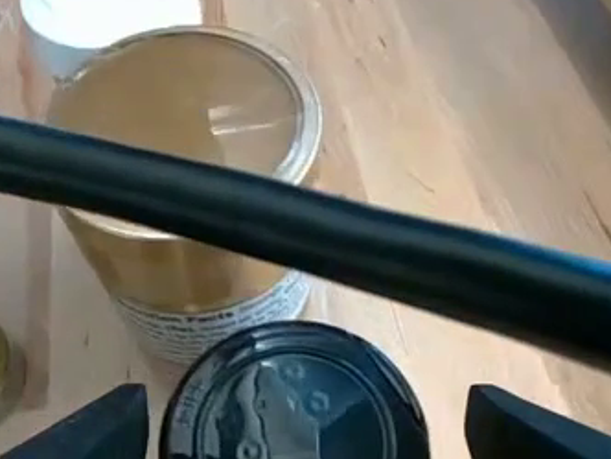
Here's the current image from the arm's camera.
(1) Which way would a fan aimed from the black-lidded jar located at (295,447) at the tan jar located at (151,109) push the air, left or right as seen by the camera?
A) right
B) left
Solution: B
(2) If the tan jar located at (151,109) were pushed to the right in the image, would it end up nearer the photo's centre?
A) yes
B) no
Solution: A
